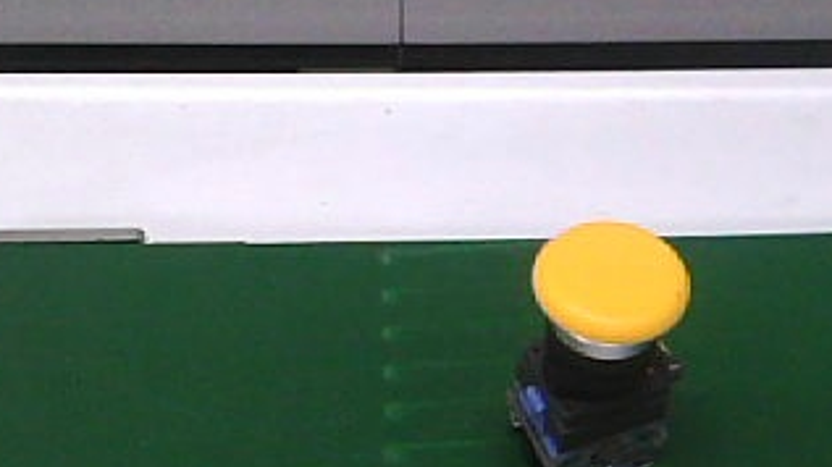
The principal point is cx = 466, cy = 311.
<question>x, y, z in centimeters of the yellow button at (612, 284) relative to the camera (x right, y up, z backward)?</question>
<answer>(3.6, 0.7, -31.5)</answer>
